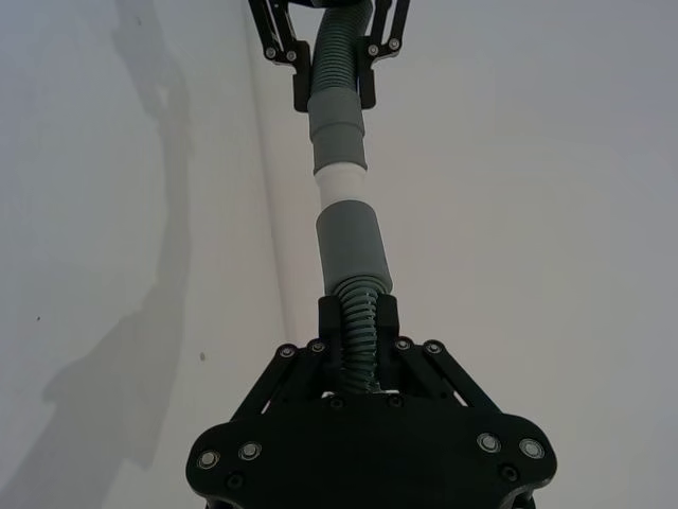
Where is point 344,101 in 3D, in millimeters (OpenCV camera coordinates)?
(2, -67, 182)

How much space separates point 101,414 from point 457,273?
0.36m

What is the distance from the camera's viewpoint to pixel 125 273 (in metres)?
0.22

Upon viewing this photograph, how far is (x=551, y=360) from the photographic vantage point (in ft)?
1.39

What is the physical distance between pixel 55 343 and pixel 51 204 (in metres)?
0.06

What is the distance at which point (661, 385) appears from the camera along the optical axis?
404mm

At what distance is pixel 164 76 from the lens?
0.30 m

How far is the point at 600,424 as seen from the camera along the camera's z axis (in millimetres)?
411

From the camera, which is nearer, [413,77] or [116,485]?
[116,485]

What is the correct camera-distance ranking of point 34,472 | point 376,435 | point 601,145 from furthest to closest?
point 601,145
point 34,472
point 376,435

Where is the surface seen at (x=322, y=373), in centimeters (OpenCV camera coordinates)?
(-0.6, 4.1, 14.3)

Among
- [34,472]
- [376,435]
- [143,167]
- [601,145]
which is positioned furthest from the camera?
[601,145]

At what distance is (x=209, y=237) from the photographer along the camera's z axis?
1.037 feet

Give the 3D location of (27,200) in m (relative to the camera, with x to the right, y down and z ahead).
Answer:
(-0.131, -0.022, 0.172)

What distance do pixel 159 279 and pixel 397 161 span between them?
0.31m

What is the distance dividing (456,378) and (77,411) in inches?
6.18

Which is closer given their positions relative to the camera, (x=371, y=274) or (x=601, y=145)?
(x=371, y=274)

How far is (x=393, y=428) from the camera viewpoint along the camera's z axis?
0.11m

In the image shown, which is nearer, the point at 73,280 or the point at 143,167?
the point at 73,280

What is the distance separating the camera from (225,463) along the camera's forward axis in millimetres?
99

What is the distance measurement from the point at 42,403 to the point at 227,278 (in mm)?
177

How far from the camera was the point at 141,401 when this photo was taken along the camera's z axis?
213mm

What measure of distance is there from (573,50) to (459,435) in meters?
0.49
